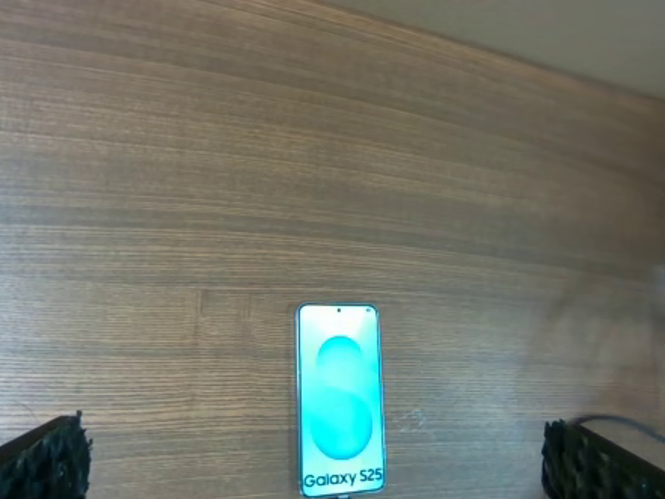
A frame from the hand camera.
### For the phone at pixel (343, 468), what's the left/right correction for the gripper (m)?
Right by 0.014 m

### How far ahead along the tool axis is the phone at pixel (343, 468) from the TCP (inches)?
7.8 in

